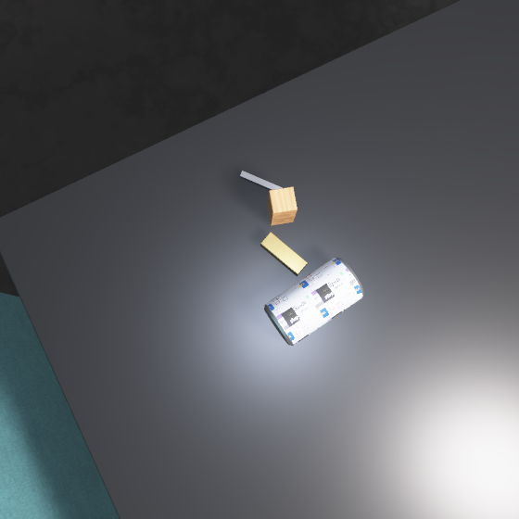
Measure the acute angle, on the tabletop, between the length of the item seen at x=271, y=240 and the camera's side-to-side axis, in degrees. 40 degrees
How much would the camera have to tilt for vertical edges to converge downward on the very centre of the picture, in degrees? 9 degrees
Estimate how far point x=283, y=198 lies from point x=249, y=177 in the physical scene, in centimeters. 9cm
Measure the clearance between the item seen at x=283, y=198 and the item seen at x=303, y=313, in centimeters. 8cm
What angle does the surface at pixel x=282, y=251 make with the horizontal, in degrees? 0 degrees
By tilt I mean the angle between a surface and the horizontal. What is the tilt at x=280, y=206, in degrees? 1 degree
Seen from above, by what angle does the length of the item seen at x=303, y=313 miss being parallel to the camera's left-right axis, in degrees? 34 degrees
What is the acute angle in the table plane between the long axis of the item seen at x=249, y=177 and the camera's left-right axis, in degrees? 24 degrees
